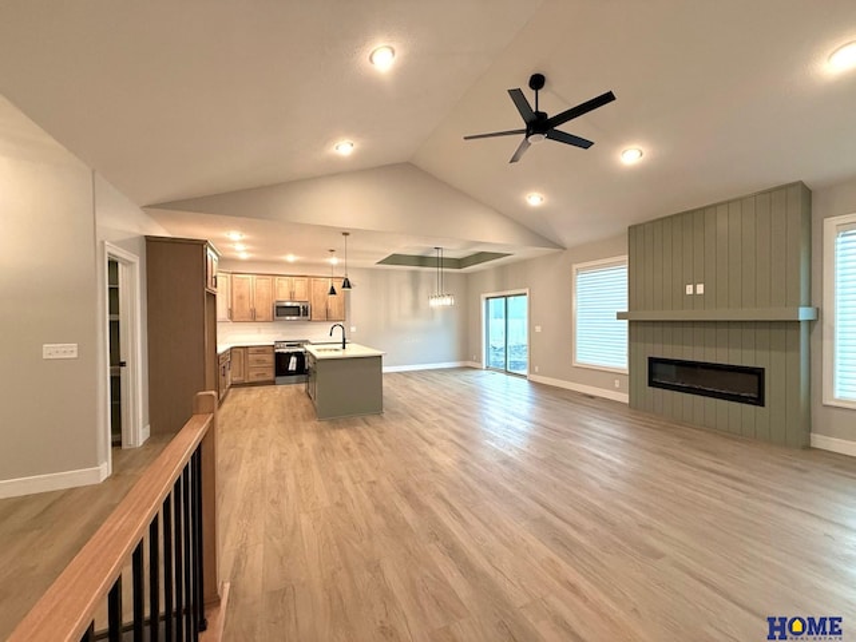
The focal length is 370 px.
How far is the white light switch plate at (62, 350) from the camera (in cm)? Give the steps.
Endpoints: (42, 351), (78, 350)
Physical size ≈ 29.3 cm
Size in pixels = √((78 − 42)² + (351 − 350)²) = 36 px
Distance = focal length × physical size / size in pixels = 370 × 29.3 / 36 = 301.1 cm
